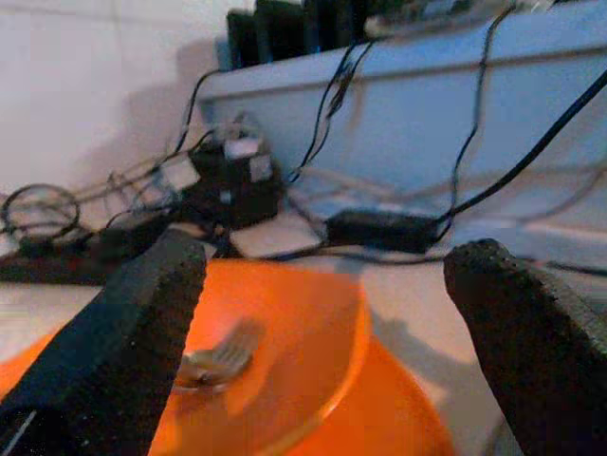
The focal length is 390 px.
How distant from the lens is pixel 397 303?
0.34m

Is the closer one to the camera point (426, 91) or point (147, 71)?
point (426, 91)

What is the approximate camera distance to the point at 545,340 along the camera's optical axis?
0.07m

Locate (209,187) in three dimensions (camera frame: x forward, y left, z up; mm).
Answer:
(568, 143, 54)

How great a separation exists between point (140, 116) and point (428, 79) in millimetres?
487

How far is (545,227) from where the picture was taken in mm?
378

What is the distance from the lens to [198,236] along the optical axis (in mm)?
527

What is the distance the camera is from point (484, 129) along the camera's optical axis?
14.87 inches

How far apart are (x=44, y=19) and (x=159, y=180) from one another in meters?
0.28

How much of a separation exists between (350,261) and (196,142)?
0.40 metres

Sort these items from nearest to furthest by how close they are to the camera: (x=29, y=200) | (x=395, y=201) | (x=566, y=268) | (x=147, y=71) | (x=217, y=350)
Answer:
(x=217, y=350) < (x=566, y=268) < (x=395, y=201) < (x=29, y=200) < (x=147, y=71)

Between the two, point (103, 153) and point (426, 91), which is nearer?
point (426, 91)

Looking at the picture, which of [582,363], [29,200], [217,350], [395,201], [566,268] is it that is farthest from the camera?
[29,200]

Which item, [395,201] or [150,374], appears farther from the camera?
[395,201]

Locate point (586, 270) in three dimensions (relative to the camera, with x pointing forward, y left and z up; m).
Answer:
(0.351, -0.263, -0.043)

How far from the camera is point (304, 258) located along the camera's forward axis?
1.457 ft

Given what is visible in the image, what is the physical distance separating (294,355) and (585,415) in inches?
7.50

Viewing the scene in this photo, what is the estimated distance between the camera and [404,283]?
0.37 m

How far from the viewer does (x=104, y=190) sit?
63.0 centimetres

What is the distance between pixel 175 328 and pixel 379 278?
0.33 meters

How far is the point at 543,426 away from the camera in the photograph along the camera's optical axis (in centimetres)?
6.8

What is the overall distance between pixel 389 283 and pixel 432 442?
19.3 cm

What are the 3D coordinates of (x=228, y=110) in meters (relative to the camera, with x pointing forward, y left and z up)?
(0.691, 0.139, 0.206)
